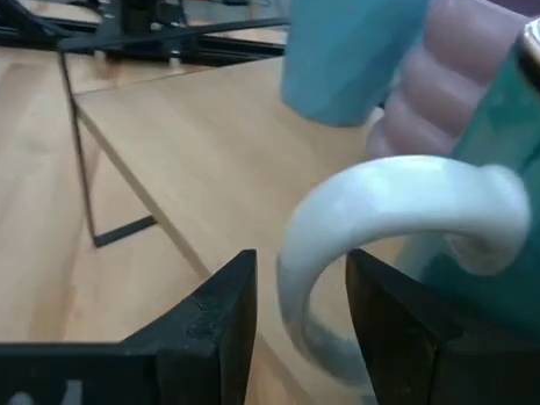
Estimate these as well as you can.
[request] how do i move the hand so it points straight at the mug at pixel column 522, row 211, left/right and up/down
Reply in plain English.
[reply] 3.4 cm to the right and 3.1 cm up.
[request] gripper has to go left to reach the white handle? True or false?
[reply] False
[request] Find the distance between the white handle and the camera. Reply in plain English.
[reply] I'd estimate 6.7 cm.
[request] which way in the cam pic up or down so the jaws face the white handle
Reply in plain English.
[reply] Head up to aim at the white handle.
